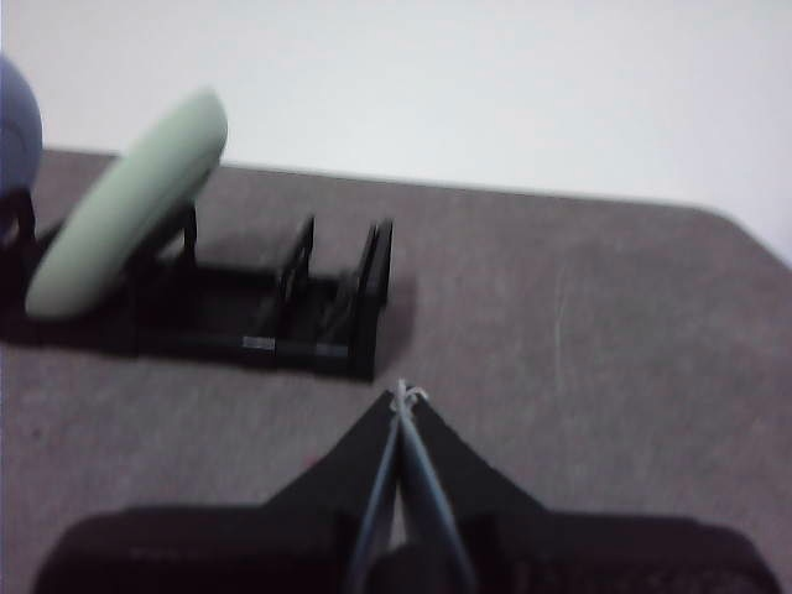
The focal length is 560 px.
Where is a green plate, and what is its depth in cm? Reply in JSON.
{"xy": [125, 217], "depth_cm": 32.1}
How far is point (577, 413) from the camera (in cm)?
37.9
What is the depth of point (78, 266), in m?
0.325
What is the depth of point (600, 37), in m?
0.691
